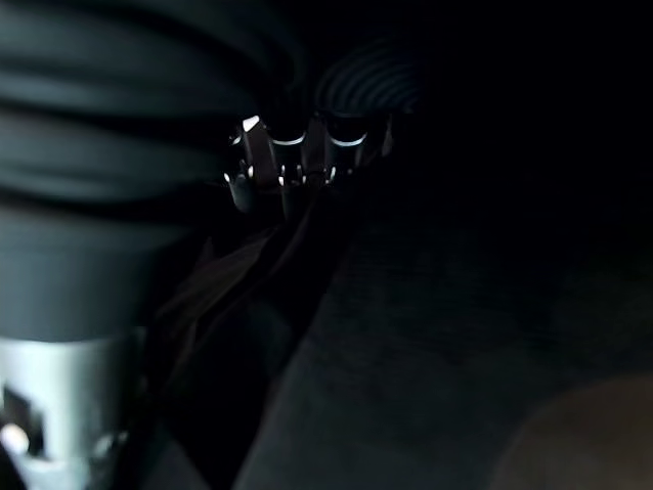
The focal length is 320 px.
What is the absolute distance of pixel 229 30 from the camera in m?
0.093

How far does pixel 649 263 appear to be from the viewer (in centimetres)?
10.0

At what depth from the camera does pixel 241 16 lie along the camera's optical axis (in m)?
0.093

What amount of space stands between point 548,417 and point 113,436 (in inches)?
6.70

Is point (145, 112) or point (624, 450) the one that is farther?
point (145, 112)

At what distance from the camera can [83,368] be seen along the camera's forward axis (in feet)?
0.359

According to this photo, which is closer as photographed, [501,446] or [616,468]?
[616,468]

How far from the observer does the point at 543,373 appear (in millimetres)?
96

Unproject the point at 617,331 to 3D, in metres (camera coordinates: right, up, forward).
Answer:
(0.083, -0.025, 0.095)

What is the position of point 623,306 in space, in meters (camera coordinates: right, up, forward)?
(0.087, -0.018, 0.097)

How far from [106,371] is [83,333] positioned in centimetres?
1.9

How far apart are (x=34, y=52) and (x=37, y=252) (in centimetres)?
5.7

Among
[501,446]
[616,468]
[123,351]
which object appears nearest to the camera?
[616,468]

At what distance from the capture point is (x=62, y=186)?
0.290 ft

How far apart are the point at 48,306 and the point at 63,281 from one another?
0.45 inches

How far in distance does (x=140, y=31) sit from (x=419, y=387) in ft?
0.419

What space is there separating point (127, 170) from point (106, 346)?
0.071 meters

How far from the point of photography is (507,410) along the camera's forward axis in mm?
95

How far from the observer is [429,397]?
0.335 ft

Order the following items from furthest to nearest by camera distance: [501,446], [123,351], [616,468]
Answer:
[123,351] → [501,446] → [616,468]

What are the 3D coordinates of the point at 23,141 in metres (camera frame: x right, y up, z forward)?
(-0.080, 0.027, 0.082)

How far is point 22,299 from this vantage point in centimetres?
10.1

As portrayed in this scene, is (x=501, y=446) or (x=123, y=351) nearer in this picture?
(x=501, y=446)
